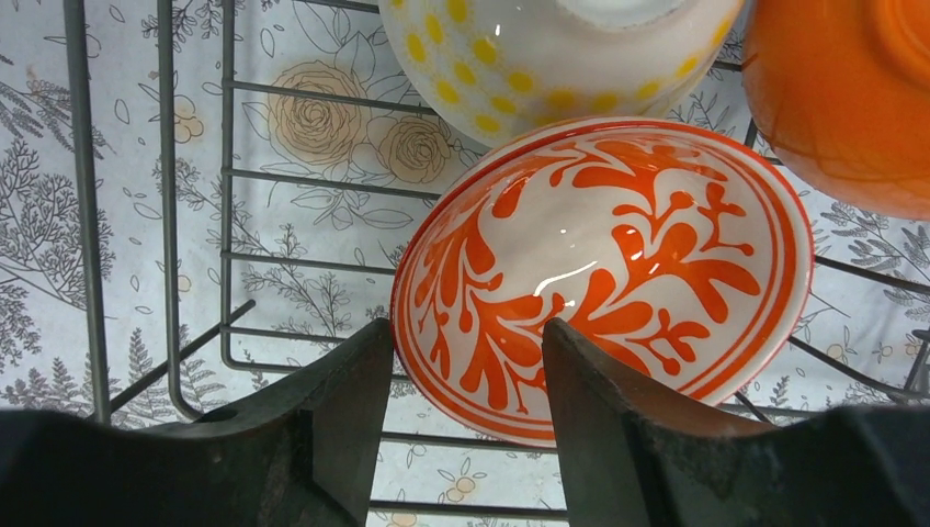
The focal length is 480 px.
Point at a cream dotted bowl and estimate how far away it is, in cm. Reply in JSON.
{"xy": [518, 65], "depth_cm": 12.4}
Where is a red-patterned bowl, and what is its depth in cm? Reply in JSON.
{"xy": [621, 225], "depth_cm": 14.8}
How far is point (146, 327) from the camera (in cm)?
20.6
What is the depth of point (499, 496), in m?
0.243
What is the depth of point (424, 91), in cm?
15.6
